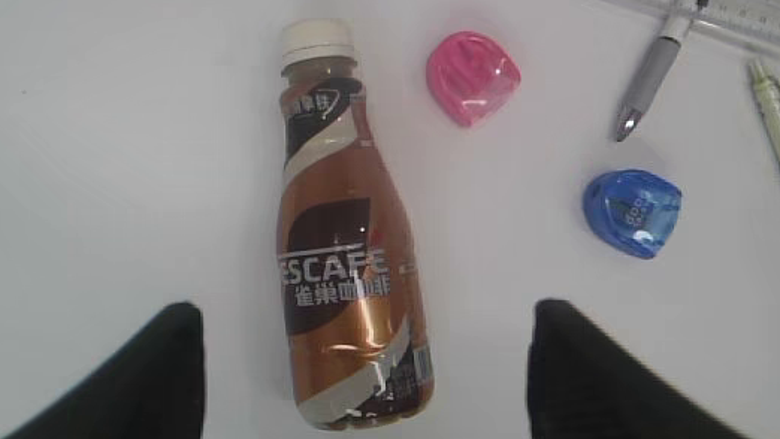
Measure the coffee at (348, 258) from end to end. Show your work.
Physical size ≈ 16.3 cm
Endpoints: (320, 19), (368, 425)
Size in pixels = √((368 - 320)² + (425 - 19)²) = 409 px
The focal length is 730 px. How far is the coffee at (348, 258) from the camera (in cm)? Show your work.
Distance from the camera = focal length · physical size / size in pixels = 730 · 16.3 / 409 = 29.1 cm
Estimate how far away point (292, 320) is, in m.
0.29
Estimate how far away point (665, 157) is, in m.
0.36
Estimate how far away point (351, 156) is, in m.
0.30
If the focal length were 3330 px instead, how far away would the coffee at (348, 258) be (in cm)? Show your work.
Distance from the camera = focal length · physical size / size in pixels = 3330 · 16.3 / 409 = 132.7 cm
